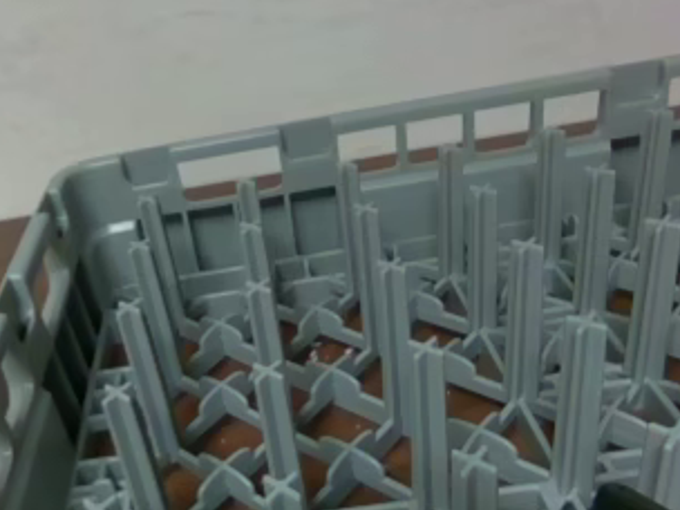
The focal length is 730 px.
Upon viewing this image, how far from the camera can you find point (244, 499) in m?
0.299

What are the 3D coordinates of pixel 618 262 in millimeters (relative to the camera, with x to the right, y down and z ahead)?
(140, 4, 401)

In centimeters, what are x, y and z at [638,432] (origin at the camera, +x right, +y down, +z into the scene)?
(11.6, 7.1, 30.9)

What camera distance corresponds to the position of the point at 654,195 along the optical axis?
0.427m

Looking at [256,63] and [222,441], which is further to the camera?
[256,63]

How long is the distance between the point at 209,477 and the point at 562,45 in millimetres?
445

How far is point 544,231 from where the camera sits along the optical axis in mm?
419

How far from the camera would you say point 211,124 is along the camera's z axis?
577 millimetres

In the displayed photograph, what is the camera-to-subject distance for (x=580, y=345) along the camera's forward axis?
0.841ft

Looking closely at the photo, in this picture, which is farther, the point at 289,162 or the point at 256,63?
the point at 256,63

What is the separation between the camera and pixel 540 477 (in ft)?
0.977

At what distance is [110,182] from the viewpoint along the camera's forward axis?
0.415m

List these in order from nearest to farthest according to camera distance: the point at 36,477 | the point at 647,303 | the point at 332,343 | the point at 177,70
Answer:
the point at 36,477, the point at 647,303, the point at 332,343, the point at 177,70

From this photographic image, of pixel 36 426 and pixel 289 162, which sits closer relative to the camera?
pixel 36 426

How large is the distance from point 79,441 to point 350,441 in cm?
12.7

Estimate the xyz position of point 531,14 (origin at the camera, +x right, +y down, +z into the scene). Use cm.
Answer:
(13.9, -18.0, 58.1)

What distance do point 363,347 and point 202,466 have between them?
0.356 ft

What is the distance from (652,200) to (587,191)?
0.084 meters

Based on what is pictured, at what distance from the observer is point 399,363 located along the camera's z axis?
0.317 metres

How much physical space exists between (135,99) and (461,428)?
1.235 ft

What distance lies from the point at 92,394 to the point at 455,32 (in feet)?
1.271

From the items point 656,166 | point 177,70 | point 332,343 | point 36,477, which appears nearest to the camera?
point 36,477

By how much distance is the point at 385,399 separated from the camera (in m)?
0.334
